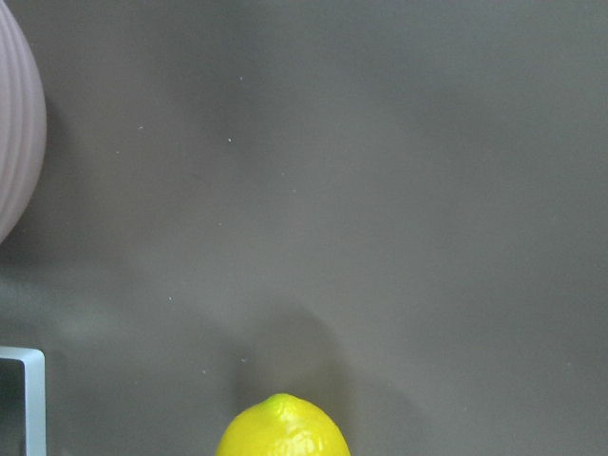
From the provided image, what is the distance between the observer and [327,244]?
8.97 inches

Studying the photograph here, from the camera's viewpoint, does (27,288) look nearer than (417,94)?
No

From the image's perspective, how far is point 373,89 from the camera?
221 mm

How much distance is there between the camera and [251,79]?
22.8 centimetres

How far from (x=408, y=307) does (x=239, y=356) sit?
92 mm

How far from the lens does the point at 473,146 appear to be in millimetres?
217

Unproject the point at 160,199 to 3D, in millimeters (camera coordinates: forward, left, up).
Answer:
(237, 77, 17)

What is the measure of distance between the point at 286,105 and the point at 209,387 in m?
0.15

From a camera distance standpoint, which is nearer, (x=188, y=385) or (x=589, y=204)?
(x=589, y=204)

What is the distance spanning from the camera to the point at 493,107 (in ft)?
0.71

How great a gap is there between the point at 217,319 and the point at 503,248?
0.15 metres

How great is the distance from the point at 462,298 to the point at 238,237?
0.12 meters

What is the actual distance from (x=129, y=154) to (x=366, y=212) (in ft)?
0.43

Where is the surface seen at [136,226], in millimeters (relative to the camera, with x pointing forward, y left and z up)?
(239, 91, 2)

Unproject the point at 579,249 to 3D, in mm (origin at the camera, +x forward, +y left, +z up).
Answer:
(214, -134, -9)

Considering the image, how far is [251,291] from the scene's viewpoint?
23.4 centimetres

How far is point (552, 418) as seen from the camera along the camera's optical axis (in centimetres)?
21.9

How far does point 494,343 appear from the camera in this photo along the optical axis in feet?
0.72

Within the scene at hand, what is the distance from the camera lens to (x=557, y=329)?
0.710 ft

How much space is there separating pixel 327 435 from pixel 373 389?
43mm
